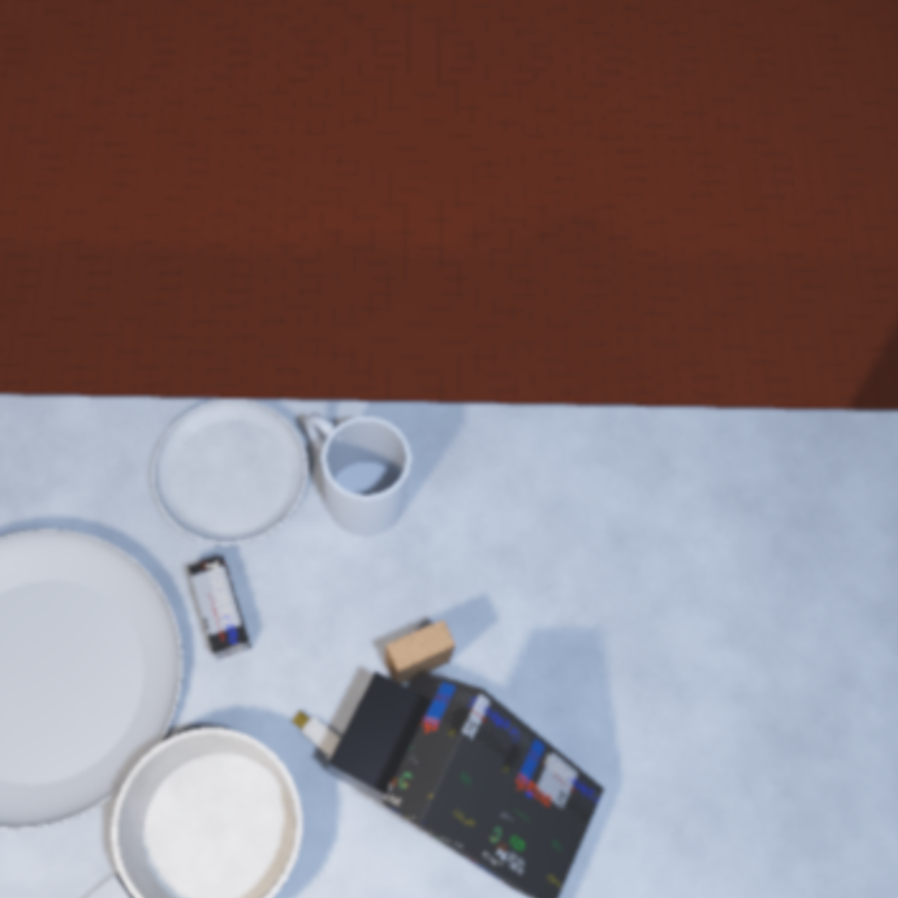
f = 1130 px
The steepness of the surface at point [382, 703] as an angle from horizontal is 0°.
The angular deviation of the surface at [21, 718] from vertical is 90°.
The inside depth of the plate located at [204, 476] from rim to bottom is 0.5 in.
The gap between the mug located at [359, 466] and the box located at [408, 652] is 4.1 in.
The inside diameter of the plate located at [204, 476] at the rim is 5.2 in.
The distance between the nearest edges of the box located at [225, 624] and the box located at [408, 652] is 4.4 in.
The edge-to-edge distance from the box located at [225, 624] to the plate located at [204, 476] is 0.6 in.
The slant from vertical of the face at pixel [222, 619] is 90°.
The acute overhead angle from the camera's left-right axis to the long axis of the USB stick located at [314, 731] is 36°.
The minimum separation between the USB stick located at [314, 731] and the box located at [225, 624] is 2.6 in.
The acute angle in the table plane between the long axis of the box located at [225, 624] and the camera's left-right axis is 70°.
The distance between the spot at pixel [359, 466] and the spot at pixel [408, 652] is 7.7 in.
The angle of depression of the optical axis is 68°.
